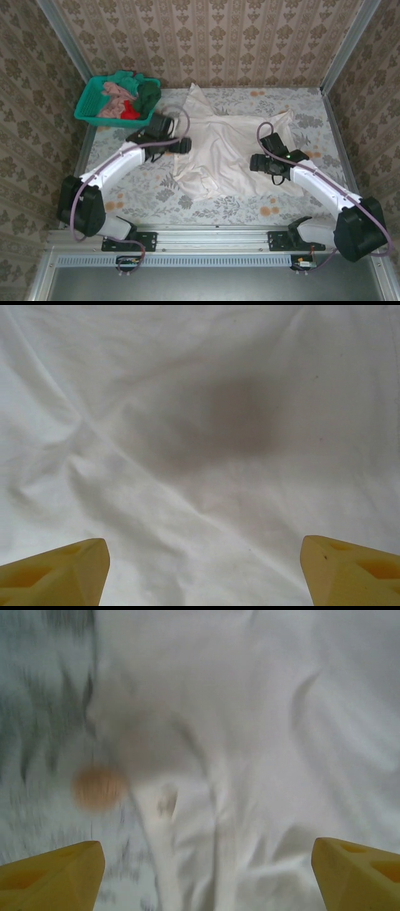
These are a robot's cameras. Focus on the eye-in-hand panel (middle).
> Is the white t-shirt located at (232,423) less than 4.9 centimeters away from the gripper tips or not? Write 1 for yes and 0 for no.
0
